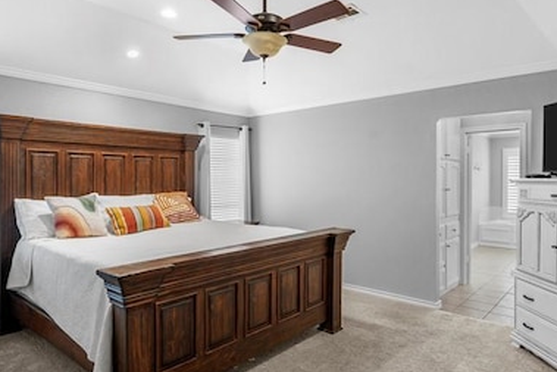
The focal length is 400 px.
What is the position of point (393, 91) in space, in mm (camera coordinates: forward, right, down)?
(4679, 1336, -1108)

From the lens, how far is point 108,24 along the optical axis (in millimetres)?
3618

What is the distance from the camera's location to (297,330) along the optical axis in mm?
3383

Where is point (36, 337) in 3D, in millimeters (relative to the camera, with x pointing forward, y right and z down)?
(3503, -2138, 1327)

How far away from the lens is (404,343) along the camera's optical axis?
11.5ft

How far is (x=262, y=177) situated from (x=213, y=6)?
3.20 metres

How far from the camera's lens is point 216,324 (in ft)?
8.89

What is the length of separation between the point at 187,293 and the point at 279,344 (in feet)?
4.02

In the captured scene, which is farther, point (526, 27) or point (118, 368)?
point (526, 27)

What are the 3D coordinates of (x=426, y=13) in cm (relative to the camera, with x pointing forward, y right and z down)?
(343, 128, -149)

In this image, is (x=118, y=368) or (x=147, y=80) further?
(x=147, y=80)

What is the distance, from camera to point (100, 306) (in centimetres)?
231

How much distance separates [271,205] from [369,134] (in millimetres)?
1952

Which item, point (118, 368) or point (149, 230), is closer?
point (118, 368)

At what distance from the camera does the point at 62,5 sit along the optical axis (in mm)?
3237

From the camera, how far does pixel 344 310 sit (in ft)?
14.3

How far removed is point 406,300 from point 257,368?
7.62 feet

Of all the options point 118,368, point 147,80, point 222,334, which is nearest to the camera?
point 118,368

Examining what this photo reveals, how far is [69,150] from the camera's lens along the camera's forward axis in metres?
4.10

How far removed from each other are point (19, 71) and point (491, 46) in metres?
4.48

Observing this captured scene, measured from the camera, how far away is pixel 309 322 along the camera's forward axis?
3522 millimetres

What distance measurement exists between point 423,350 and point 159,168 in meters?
3.49

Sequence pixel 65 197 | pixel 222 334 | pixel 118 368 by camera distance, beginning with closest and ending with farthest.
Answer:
pixel 118 368
pixel 222 334
pixel 65 197
